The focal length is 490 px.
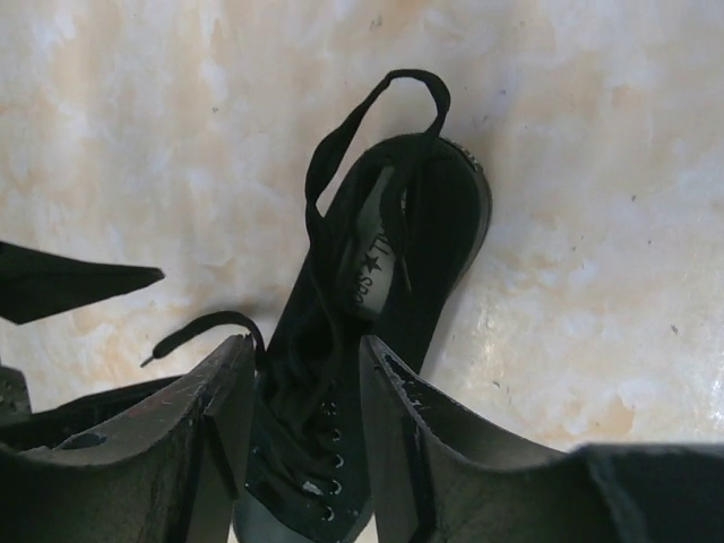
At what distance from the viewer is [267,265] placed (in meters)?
0.277

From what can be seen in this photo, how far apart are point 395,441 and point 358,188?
149 mm

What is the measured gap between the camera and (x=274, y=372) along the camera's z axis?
0.798 ft

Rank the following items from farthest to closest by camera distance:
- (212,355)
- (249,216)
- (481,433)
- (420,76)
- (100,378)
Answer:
(100,378) > (249,216) > (420,76) > (212,355) > (481,433)

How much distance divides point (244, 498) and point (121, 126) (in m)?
0.238

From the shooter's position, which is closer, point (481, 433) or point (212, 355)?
point (481, 433)

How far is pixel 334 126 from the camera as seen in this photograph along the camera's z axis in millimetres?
243

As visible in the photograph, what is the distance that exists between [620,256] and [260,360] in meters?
0.172

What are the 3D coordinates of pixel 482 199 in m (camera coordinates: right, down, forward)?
(0.050, -0.030, 0.210)

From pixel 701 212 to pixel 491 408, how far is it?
0.393 ft

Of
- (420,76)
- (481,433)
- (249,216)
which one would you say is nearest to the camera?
(481,433)

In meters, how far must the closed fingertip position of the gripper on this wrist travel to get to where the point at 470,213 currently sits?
0.097

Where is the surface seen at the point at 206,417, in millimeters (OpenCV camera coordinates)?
(-27, 25, 83)

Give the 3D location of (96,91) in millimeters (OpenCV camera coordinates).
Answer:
(-172, -117, 302)

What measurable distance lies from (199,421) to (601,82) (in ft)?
0.632

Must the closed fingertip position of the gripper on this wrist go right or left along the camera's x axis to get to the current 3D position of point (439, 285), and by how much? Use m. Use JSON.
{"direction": "right", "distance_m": 0.051}

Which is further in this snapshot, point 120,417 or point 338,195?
point 338,195

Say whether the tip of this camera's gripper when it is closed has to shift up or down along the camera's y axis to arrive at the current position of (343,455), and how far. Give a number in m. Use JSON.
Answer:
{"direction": "down", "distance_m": 0.066}

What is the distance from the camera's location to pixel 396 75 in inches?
8.84

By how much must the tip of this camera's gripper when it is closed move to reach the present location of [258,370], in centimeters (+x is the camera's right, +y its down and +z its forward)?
(-3.6, 3.0, 10.5)

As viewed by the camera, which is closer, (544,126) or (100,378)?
(544,126)

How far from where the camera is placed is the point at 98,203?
323 mm

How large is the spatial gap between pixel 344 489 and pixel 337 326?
0.081 metres

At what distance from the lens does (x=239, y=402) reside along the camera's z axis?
0.114 m

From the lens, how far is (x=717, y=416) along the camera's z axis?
205mm

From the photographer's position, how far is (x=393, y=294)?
21.7 centimetres

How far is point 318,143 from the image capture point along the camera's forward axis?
0.813 ft
